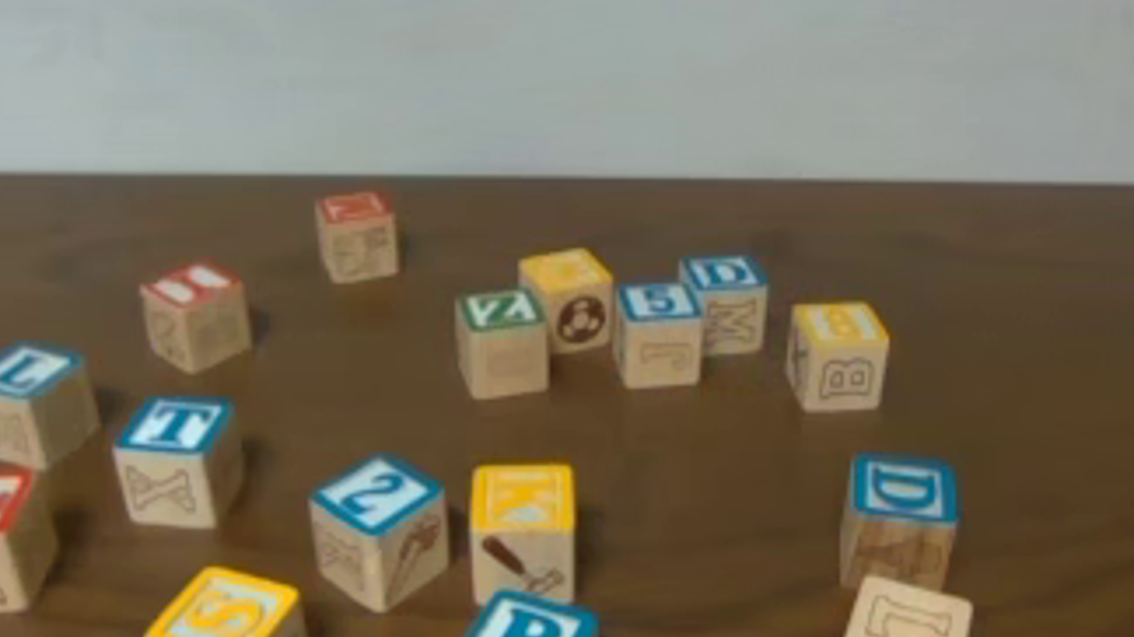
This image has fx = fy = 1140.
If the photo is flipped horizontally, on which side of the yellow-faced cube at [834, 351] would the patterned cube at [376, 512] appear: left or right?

Right.

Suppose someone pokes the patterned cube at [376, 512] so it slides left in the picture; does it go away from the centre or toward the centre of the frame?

Away from the centre.

